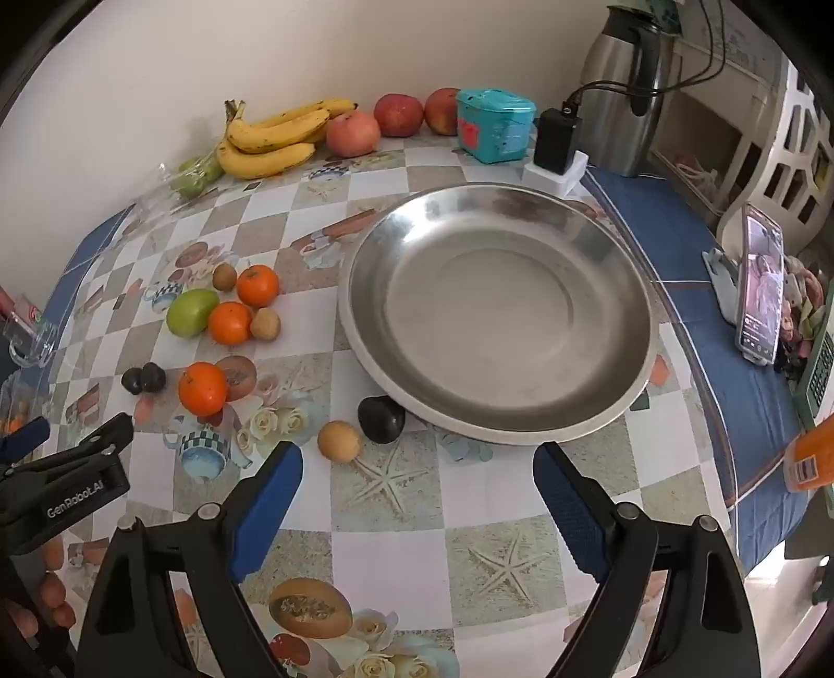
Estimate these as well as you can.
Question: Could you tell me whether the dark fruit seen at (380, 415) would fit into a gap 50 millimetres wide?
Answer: yes

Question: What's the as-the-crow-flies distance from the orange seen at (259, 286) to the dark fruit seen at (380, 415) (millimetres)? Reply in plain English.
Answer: The orange seen at (259, 286) and the dark fruit seen at (380, 415) are 146 millimetres apart.

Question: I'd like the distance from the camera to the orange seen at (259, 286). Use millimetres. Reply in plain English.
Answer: The distance between the lens and the orange seen at (259, 286) is 228 millimetres.

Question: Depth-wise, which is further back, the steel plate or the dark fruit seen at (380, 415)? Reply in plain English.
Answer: Between the steel plate and the dark fruit seen at (380, 415), the object deeper in the scene is the steel plate.

